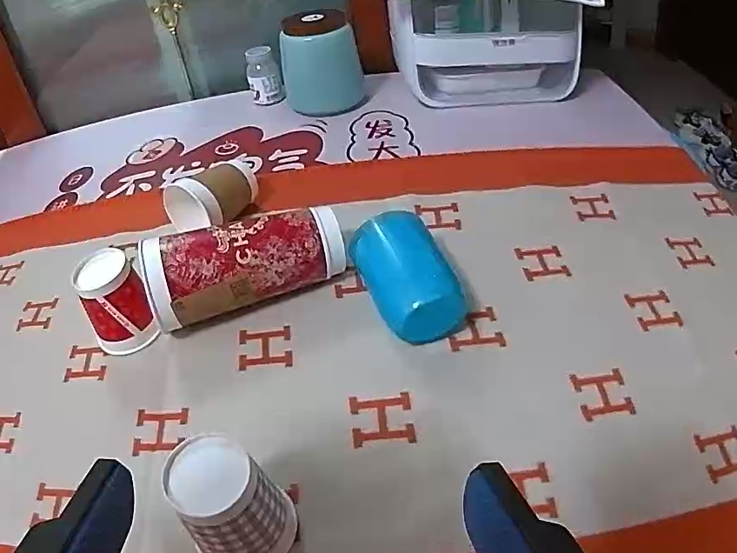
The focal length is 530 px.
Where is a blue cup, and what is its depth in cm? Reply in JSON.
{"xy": [412, 283], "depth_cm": 39.2}
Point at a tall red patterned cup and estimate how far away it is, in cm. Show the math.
Location: (199, 275)
Endpoints: (148, 287), (340, 230)
Span in pixels = √((340 − 148)² + (287 − 230)²) = 200 px
True span ≈ 16.5 cm
Depth = focal length × true span ÷ span in pixels = 530 × 16.5 ÷ 200 = 43.7 cm
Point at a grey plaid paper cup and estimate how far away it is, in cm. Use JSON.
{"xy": [238, 518], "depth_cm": 27.9}
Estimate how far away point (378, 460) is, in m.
0.36
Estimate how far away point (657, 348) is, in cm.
37.0
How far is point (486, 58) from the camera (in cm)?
58.5
